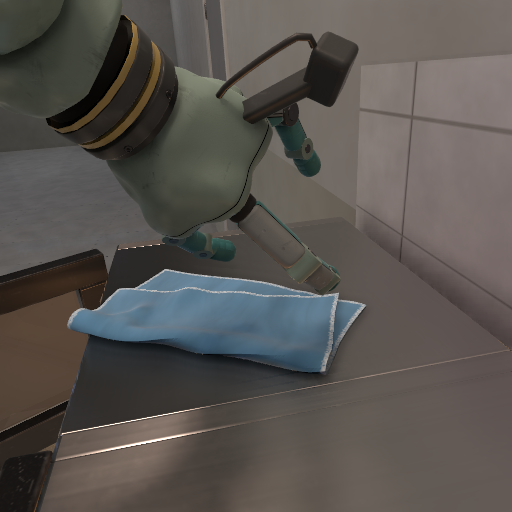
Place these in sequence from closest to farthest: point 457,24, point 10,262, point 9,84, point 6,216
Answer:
point 9,84 < point 457,24 < point 10,262 < point 6,216

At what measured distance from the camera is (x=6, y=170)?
320.30 inches

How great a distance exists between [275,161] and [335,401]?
1011 millimetres

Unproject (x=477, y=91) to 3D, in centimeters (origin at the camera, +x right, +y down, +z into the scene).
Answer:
(20.4, -15.1, 38.1)

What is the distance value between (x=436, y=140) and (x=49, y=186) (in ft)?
23.27

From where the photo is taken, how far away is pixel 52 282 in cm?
56.0

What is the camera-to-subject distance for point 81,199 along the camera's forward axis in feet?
18.64

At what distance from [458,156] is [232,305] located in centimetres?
27.4

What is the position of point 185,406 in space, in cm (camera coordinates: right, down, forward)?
(-5.1, 11.0, 30.2)

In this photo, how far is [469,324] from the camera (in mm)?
374

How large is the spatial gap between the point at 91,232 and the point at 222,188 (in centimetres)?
452.0

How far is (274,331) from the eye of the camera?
14.66 inches

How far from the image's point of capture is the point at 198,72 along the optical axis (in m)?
3.84

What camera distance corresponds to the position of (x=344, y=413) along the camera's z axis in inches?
11.28

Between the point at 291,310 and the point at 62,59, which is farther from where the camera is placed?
the point at 291,310

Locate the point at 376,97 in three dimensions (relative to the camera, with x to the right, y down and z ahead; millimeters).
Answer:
(166, -218, 570)

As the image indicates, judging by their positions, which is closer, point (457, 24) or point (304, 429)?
point (304, 429)

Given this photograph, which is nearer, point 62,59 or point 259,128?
point 62,59

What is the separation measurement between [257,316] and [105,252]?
370.7 cm

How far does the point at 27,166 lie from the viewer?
27.585 feet

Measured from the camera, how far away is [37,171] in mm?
7826

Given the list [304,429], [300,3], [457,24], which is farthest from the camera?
[300,3]

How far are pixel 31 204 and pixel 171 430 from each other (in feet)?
20.18
